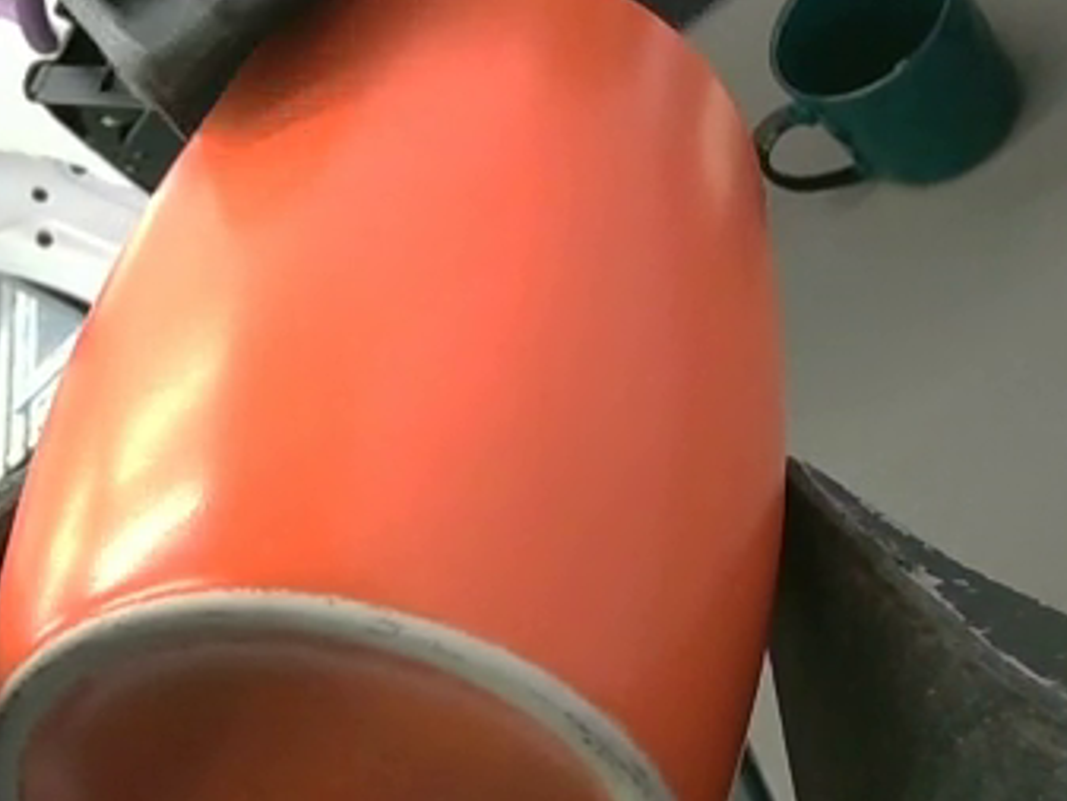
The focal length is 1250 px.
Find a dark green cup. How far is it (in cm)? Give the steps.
Location: (903, 83)
Opposite edges: (773, 69), (1003, 55)
Span in the image = sqrt((1003 - 773)^2 + (69 - 55)^2) = 230 px
Physical span ≈ 10.1 cm
Depth = focal length * physical span / span in the image = 1250 * 10.1 / 230 = 54.9 cm
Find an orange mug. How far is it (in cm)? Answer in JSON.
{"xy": [375, 656], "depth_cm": 8.8}
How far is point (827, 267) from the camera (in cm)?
61.0
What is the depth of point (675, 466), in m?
0.103
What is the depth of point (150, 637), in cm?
8.8
